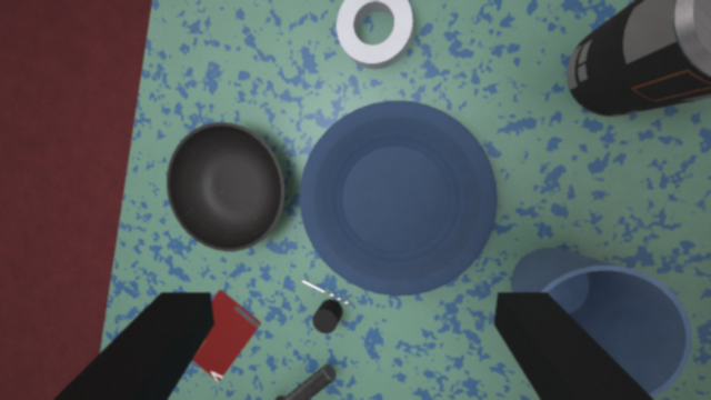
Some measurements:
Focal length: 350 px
Which is at less depth: the bolt seen at column 312, row 385 or the cup seen at column 616, row 311?
1: the cup 2: the bolt
Answer:
1: the cup
Which is at less depth: the can seen at column 644, row 58 or the spot at column 547, row 145?
1: the can seen at column 644, row 58 2: the spot at column 547, row 145
Answer:
1: the can seen at column 644, row 58
Which is at less depth: the cap seen at column 328, row 316 or the spot at column 76, row 78?
1: the cap seen at column 328, row 316 2: the spot at column 76, row 78
Answer:
1: the cap seen at column 328, row 316
Which is at less depth: the plate seen at column 398, row 198 or the spot at column 96, row 161?
1: the plate seen at column 398, row 198 2: the spot at column 96, row 161
Answer:
1: the plate seen at column 398, row 198
